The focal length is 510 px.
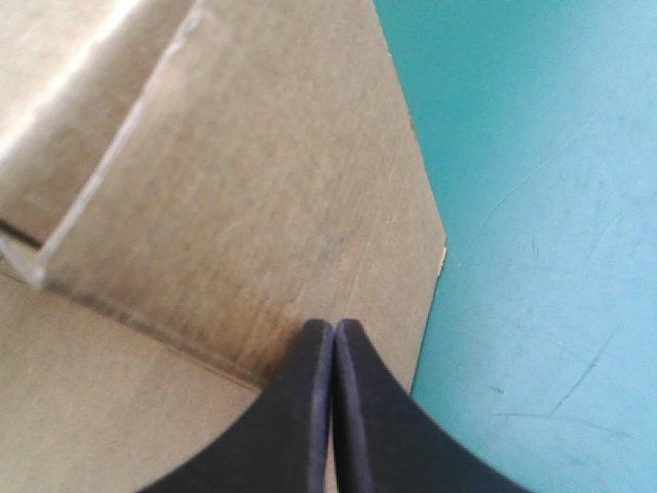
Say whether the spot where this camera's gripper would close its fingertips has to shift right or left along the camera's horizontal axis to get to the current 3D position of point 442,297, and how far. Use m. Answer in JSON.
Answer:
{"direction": "right", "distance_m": 0.052}

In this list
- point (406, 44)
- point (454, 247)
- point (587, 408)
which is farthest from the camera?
point (406, 44)

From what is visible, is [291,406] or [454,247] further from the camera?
[454,247]

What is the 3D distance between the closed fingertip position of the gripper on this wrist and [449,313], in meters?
0.122

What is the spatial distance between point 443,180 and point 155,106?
206mm

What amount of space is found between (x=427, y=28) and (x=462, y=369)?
0.675 feet

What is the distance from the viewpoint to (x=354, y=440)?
0.073 meters

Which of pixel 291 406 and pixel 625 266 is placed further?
pixel 625 266

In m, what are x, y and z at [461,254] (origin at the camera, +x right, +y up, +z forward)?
(0.064, -0.015, 0.242)

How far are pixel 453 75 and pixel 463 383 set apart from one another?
0.170 metres

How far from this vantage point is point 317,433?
0.074 meters

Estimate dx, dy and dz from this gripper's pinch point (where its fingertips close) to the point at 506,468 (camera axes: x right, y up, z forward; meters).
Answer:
(0.068, -0.063, 0.075)

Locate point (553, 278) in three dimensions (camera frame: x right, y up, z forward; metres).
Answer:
(0.099, -0.025, 0.223)

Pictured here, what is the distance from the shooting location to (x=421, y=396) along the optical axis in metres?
0.219

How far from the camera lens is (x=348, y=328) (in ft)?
0.368

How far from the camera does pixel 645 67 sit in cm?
25.2

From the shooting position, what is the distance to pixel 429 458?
0.220ft

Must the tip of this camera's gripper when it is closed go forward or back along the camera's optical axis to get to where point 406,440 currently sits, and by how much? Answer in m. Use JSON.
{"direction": "back", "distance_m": 0.050}

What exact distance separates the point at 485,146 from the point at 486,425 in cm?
13.5

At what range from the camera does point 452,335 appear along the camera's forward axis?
0.227 meters

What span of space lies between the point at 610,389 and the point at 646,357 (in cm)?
1.9

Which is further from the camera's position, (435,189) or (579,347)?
(435,189)

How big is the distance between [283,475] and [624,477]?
17.7cm

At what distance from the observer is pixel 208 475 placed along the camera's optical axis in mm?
61

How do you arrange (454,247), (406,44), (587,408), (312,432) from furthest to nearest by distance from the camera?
(406,44) → (454,247) → (587,408) → (312,432)

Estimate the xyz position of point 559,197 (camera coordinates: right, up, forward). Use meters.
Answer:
(0.109, 0.012, 0.238)

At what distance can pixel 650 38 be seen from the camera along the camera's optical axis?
0.845ft
